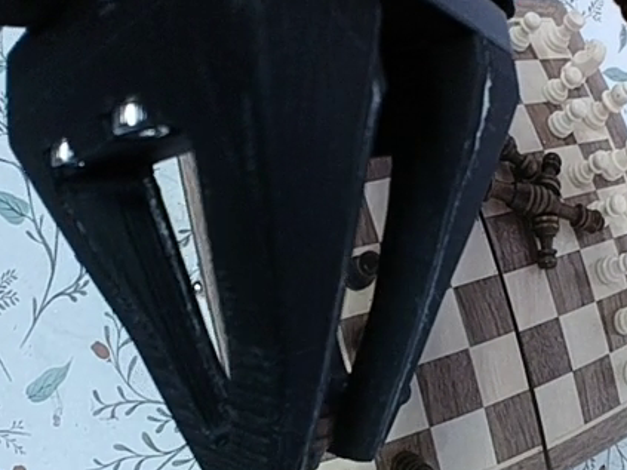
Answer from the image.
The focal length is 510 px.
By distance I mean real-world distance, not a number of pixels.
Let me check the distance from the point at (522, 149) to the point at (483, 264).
~76 mm
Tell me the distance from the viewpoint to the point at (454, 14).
~67 mm
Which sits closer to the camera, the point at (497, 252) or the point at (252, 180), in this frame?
the point at (252, 180)
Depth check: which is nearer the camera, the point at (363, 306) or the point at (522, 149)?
the point at (363, 306)
